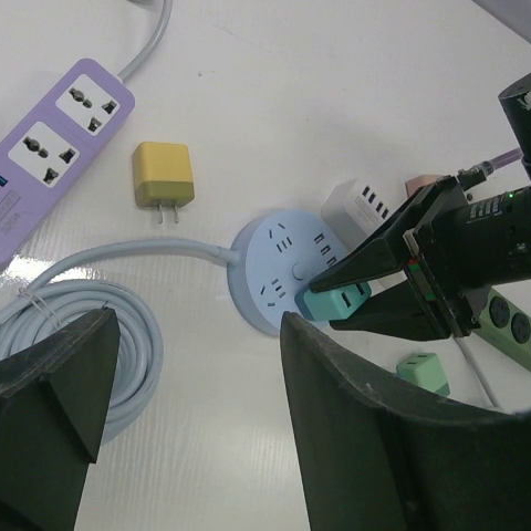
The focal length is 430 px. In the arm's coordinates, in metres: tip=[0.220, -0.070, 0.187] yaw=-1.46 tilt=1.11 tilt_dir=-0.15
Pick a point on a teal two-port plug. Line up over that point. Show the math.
Teal two-port plug: pixel (334, 304)
Going straight down, the gripper lands at: (90, 326)
Gap right in the picture ≈ 0.166 m
Gap up in the picture ≈ 0.018 m
Picture right, in the arm's axes = (cos(yaw), sin(yaw)) = (cos(-1.46), sin(-1.46)) = (0.111, -0.994)
Picture up, in the arm's axes = (-sin(yaw), cos(yaw)) = (0.994, 0.111)
Move = gap right × picture right + gap up × picture up = 0.166 × (0.111, -0.994) + 0.018 × (0.994, 0.111) = (0.036, -0.163) m
Target = tip + move = (0.220, -0.070) + (0.036, -0.163) = (0.256, -0.233) m
Distance to move = √(0.036² + (-0.163)²) = 0.167 m
Already lined up (within 0.02 m)? 0.167 ≥ 0.02, so no
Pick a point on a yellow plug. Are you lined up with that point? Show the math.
Yellow plug: pixel (159, 163)
Going straight down, the gripper lands at: (90, 326)
Gap right in the picture ≈ 0.039 m
Gap up in the picture ≈ 0.119 m
Picture right, in the arm's axes = (cos(yaw), sin(yaw)) = (cos(-1.46), sin(-1.46)) = (0.111, -0.994)
Picture up, in the arm's axes = (-sin(yaw), cos(yaw)) = (0.994, 0.111)
Move = gap right × picture right + gap up × picture up = 0.039 × (0.111, -0.994) + 0.119 × (0.994, 0.111) = (0.123, -0.026) m
Target = tip + move = (0.220, -0.070) + (0.123, -0.026) = (0.343, -0.096) m
Distance to move = √(0.123² + (-0.026)²) = 0.126 m
Lined up (within 0.02 m)? 0.126 ≥ 0.02, so no
